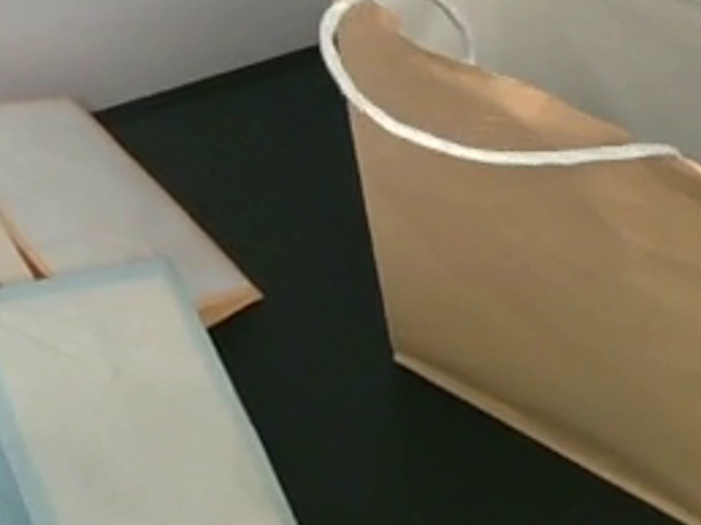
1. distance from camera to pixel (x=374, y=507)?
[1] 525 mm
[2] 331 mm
1
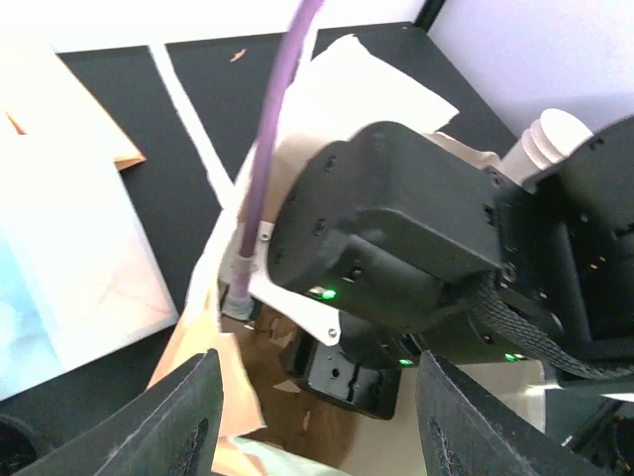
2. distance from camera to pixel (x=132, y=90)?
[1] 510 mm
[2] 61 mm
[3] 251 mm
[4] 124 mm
1
